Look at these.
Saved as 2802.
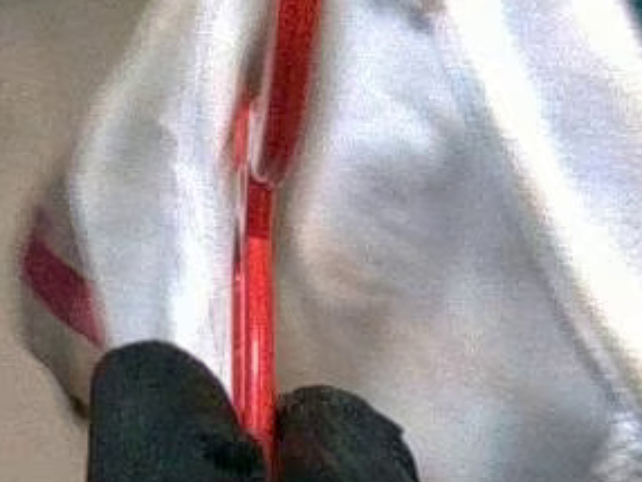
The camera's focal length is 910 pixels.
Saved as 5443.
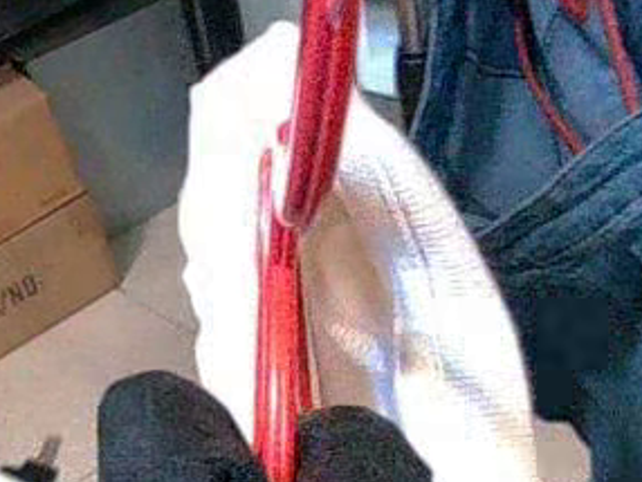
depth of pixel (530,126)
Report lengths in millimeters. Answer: 627 millimetres
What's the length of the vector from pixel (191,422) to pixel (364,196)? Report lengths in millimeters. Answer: 72 millimetres
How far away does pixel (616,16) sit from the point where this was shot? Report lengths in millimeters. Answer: 526 millimetres
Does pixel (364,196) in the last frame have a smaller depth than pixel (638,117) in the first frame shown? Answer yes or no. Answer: no
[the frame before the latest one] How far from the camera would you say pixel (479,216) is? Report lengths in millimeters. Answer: 117 millimetres
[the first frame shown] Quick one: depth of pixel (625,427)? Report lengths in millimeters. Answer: 99 millimetres
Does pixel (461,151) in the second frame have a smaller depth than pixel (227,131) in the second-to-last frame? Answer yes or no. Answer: no
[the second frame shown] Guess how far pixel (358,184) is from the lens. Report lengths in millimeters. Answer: 147 millimetres
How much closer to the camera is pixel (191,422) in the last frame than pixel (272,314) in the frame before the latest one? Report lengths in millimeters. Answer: 24 millimetres
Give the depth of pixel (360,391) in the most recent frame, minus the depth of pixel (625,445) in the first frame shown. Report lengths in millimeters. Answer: 39 millimetres
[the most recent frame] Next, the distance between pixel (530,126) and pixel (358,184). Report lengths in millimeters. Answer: 501 millimetres
